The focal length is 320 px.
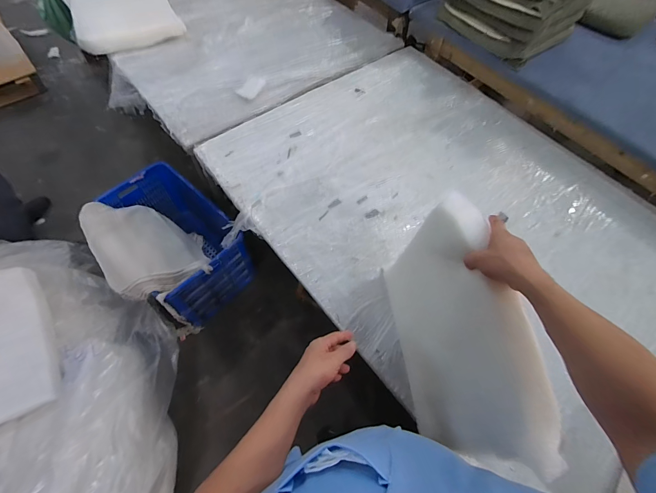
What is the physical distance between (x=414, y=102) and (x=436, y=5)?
18.20 inches

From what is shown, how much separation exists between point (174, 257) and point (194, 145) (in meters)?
0.450

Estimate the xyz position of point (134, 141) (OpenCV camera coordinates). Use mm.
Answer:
(-1282, -689, 2107)

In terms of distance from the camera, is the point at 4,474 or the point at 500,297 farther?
the point at 4,474

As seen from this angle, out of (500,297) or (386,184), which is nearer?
(500,297)

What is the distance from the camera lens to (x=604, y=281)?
1002 mm

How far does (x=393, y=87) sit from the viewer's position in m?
1.426

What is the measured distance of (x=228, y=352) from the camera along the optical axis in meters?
1.465

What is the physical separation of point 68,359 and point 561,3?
6.795 feet

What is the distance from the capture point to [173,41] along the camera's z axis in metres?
1.540

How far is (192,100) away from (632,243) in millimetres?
1672

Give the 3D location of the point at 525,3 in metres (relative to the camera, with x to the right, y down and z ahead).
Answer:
(0.724, -0.888, 1.178)

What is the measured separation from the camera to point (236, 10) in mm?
1681

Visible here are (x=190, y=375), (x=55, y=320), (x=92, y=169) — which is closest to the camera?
(x=55, y=320)

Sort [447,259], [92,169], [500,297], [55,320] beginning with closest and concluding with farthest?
[500,297], [447,259], [55,320], [92,169]

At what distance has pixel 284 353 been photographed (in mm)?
1478

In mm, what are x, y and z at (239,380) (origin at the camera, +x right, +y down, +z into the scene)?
(-396, 600, 1422)

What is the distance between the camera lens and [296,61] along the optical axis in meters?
1.460

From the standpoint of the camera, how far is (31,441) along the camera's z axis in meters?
0.939

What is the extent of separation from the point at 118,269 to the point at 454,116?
1465 mm

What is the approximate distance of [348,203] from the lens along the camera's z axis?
1.108 meters

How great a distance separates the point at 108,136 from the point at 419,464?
2540mm

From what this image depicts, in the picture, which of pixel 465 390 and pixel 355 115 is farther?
pixel 355 115
